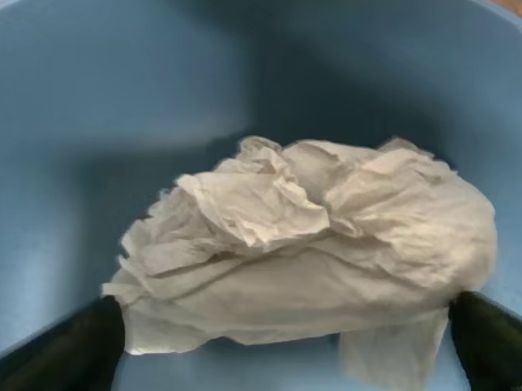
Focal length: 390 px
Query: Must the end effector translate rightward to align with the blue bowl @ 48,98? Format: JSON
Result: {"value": false}
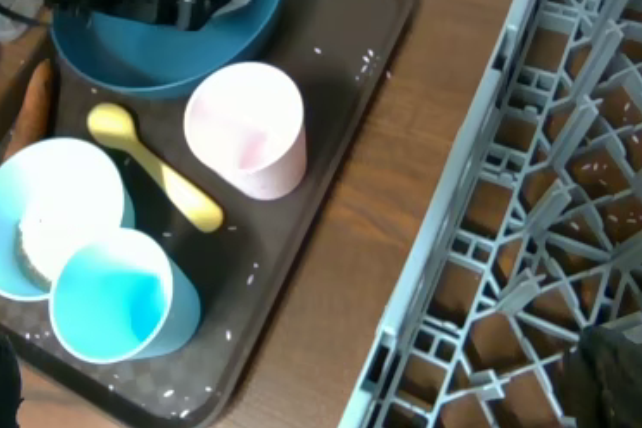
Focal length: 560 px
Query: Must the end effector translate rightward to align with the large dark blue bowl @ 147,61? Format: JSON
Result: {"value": false}
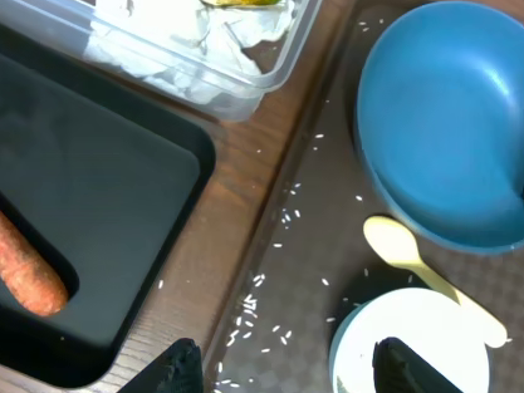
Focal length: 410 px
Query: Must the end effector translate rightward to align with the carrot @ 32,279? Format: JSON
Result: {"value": false}
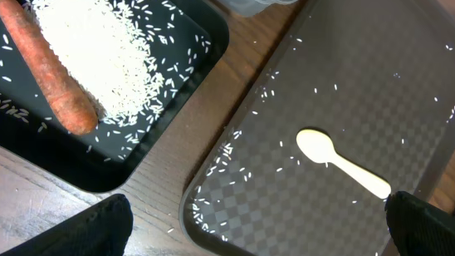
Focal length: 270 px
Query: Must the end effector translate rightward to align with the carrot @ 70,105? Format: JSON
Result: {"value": false}
